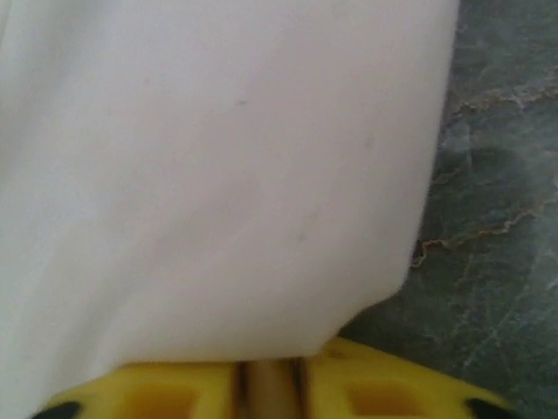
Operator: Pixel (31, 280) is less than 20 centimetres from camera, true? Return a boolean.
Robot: true
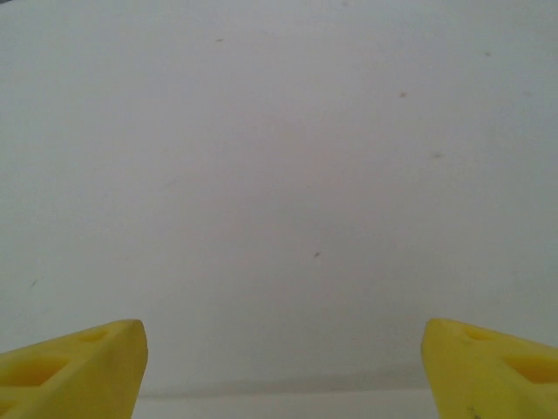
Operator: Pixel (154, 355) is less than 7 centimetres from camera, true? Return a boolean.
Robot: false
